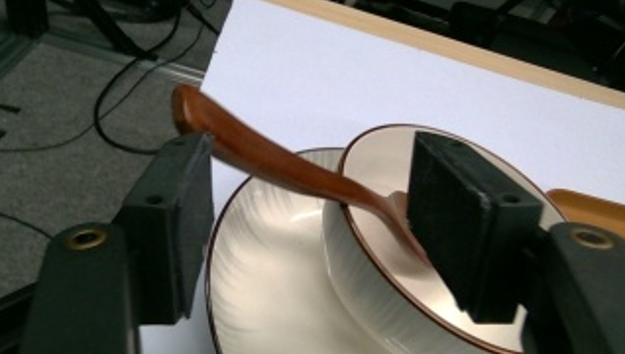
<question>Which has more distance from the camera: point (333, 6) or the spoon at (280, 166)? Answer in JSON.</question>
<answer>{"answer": "point (333, 6)"}</answer>
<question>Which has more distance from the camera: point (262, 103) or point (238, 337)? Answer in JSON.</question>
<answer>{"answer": "point (262, 103)"}</answer>
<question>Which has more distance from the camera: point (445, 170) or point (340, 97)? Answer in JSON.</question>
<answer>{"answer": "point (340, 97)"}</answer>
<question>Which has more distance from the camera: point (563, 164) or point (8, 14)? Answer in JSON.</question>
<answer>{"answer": "point (8, 14)"}</answer>
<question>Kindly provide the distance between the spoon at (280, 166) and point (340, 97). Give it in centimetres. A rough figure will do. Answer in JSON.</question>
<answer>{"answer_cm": 24}</answer>
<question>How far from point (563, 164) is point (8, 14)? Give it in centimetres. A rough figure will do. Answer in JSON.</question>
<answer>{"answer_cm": 146}</answer>
